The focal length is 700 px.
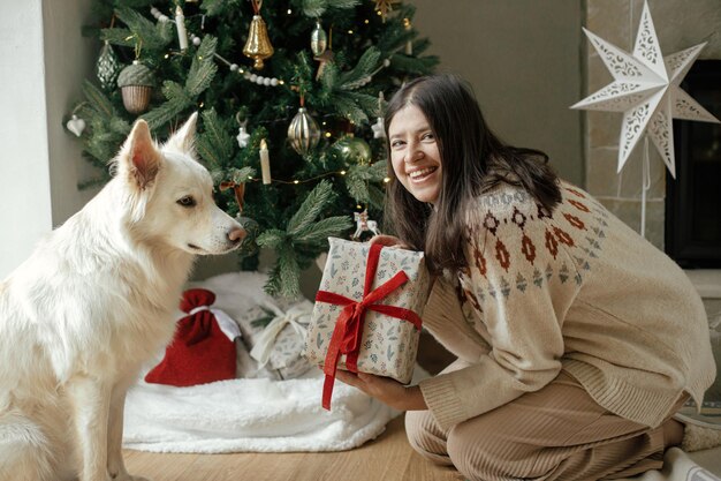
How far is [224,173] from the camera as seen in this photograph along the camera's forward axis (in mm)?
2180

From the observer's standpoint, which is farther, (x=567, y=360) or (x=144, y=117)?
(x=144, y=117)

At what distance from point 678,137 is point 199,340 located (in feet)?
6.57

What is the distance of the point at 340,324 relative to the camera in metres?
1.55

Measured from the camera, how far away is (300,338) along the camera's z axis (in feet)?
7.74

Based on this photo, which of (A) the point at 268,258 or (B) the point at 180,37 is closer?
(B) the point at 180,37

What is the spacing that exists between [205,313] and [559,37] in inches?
83.9

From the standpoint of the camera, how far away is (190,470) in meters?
1.95

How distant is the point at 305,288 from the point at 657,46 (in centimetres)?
178

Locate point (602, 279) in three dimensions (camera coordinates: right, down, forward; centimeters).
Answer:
(53, 9, 153)

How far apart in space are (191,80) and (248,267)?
829 mm

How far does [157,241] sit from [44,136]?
96 centimetres

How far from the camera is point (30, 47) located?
2.31 m

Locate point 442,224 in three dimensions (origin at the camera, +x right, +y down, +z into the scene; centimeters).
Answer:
(18, -4, 154)

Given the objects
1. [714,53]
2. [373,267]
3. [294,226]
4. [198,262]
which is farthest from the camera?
[198,262]

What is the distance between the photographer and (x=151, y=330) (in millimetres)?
1648

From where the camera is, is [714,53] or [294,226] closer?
[294,226]

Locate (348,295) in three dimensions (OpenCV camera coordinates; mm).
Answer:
(-27, 125, 1576)

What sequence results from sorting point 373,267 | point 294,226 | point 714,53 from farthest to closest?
1. point 714,53
2. point 294,226
3. point 373,267

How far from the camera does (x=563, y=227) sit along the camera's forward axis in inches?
59.2

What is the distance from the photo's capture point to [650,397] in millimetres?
1594

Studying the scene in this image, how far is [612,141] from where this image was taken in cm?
279

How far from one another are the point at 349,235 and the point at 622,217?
1141 millimetres
